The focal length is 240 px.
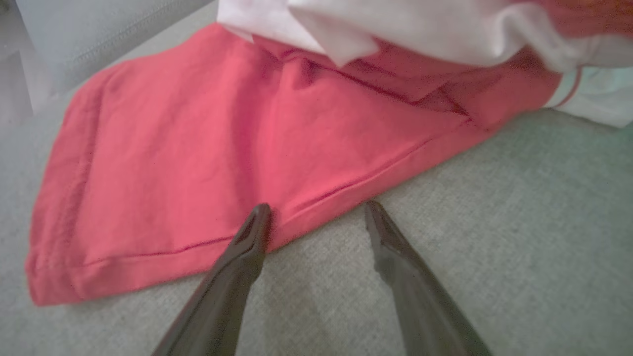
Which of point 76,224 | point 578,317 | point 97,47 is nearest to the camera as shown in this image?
point 578,317

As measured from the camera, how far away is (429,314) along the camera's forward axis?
0.197 feet

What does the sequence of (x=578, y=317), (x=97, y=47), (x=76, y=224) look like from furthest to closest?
(x=97, y=47), (x=76, y=224), (x=578, y=317)

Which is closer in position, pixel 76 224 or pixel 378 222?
pixel 378 222

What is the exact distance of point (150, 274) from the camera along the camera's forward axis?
100 mm

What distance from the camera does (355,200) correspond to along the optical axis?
0.103 m

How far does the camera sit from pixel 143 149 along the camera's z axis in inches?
4.67

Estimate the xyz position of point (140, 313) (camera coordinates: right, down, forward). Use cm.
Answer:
(-7.1, 5.1, 9.5)

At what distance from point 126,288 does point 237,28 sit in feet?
0.417

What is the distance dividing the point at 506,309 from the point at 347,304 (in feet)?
0.192

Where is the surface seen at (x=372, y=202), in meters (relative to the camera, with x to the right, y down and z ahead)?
(0.023, 0.006, 0.100)

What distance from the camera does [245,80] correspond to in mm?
123

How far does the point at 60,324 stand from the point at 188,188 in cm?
8.0

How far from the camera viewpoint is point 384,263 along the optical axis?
0.082 metres

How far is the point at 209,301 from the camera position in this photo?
64mm

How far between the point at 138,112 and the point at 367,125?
12.0 cm

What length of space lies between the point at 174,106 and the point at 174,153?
2.7cm

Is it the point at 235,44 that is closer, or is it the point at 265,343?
the point at 265,343

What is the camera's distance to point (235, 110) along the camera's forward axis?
0.388 ft

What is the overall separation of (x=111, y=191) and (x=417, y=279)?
0.138 metres

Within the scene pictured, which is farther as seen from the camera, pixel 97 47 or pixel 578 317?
pixel 97 47

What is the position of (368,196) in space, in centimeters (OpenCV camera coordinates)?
(2.2, 0.3, 10.4)

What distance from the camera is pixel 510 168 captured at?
11.0cm
